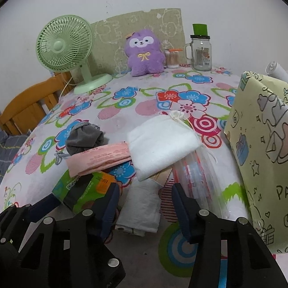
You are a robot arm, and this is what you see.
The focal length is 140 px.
[request] Which of the folded white cloth located at (x=140, y=208) and the surface at (x=43, y=135) is at the front, depth-wise?
[reply] The folded white cloth located at (x=140, y=208) is in front.
[request] Would you say the surface at (x=255, y=105) lies more than 17 centimeters from where the camera is? True or false?
[reply] False
[request] Estimate, in the real 3D scene, the distance from the surface at (x=255, y=105) to the folded white cloth located at (x=140, y=208).
[reply] Somewhere around 13.4 centimeters.
[request] Distance of the surface at (x=102, y=182) from the lens?
[reply] Depth: 13.5 centimeters.
[request] how far is it the surface at (x=164, y=132) to the surface at (x=43, y=135)
[reply] Somewhere around 31.7 centimeters.
[request] The surface at (x=47, y=97) is how far from the camera?
[reply] It's roughly 60.5 centimeters from the lens.
[request] depth of the surface at (x=227, y=167)
[reply] The surface at (x=227, y=167) sits about 13.8 centimeters away.
[request] For this image, is the surface at (x=177, y=210) less than 20 centimeters away from the camera? True or false?
[reply] True
